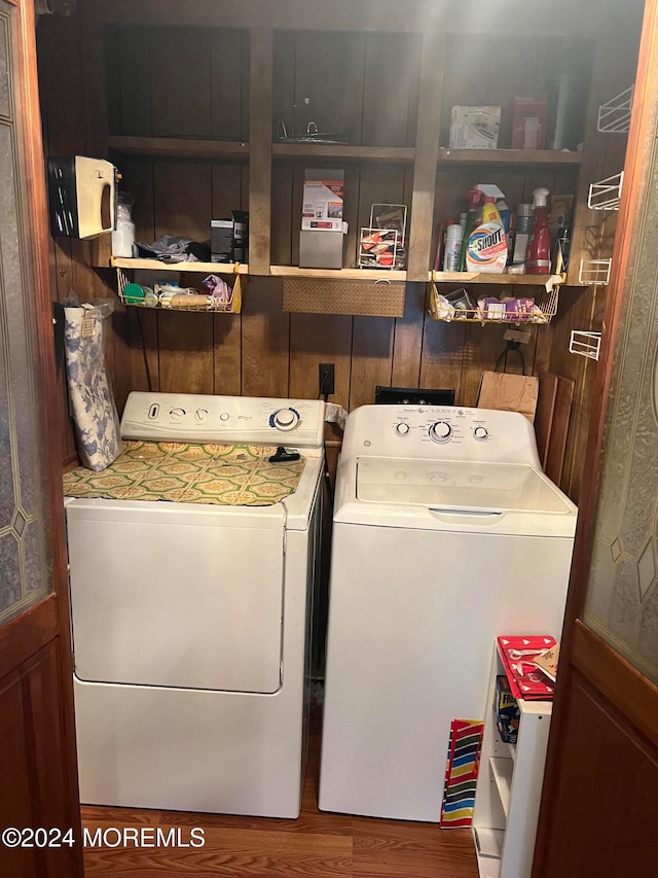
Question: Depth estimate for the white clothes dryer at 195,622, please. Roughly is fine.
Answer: 7 ft.

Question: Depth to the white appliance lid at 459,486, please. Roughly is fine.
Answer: 8 ft.

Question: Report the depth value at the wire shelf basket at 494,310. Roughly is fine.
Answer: 8 ft.

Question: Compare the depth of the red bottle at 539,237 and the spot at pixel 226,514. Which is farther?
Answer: The red bottle at 539,237.

